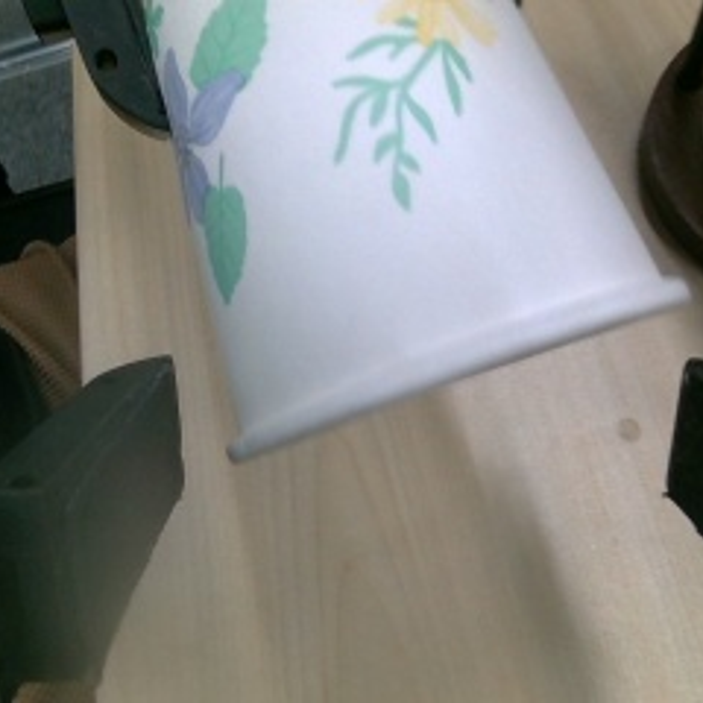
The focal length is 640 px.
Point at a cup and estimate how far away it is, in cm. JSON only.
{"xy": [393, 191], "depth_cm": 6.4}
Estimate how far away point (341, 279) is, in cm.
6.3
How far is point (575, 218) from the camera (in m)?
0.068
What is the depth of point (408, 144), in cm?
6.6
